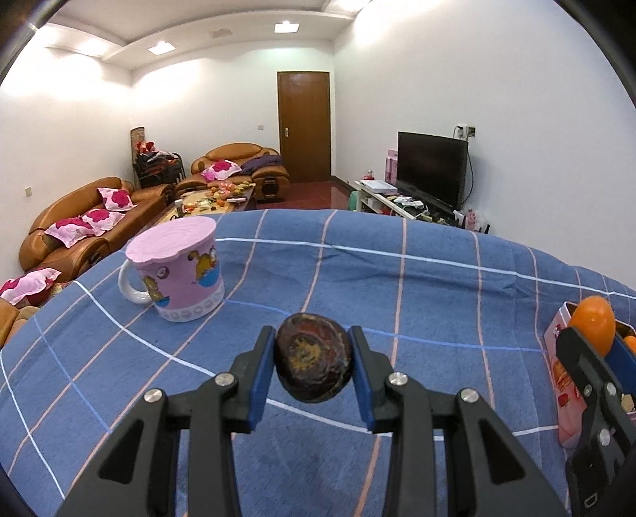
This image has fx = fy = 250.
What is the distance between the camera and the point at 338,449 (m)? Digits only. 0.12
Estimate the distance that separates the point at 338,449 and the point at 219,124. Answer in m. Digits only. 4.36
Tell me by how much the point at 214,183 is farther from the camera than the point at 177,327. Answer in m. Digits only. 2.53
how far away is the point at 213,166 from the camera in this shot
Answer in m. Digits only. 3.00
